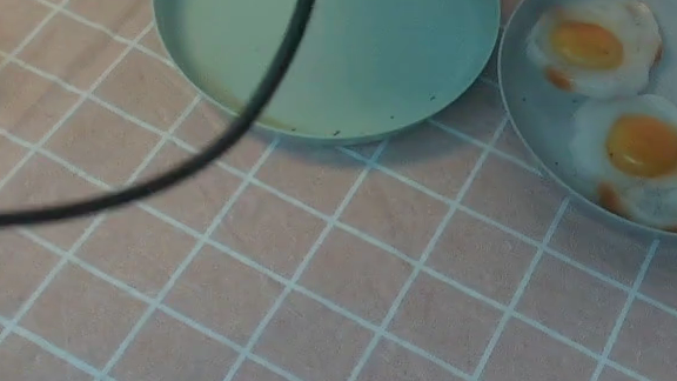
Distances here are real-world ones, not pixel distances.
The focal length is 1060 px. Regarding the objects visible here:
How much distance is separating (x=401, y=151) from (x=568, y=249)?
0.324 ft

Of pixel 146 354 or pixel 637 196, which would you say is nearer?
pixel 146 354

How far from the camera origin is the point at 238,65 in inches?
22.46

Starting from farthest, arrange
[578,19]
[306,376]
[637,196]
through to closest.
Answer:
[578,19]
[637,196]
[306,376]

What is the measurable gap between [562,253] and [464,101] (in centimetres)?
10.1

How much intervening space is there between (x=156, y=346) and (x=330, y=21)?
8.25 inches

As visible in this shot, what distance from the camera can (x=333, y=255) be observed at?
20.24 inches

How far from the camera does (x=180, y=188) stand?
529 millimetres

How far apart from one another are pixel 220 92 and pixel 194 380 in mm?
158

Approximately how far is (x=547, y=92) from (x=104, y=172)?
0.235 meters

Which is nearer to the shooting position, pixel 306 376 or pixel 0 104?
pixel 306 376

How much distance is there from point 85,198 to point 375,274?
0.146m

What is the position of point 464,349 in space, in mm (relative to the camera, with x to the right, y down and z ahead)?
(58, 74, 491)

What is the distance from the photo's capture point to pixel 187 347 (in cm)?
48.5

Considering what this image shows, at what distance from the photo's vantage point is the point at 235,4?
0.593 m

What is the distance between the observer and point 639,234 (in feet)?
1.720

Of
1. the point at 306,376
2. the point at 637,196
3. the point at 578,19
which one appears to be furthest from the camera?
the point at 578,19

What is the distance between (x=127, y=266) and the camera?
0.505 m

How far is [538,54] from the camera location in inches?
22.72

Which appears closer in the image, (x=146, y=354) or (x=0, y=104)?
(x=146, y=354)

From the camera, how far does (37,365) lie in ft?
1.566

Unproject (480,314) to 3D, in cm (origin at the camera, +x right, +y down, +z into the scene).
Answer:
(6.7, 5.9, 50.1)

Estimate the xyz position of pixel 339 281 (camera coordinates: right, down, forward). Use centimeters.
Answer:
(0.0, 4.3, 50.6)
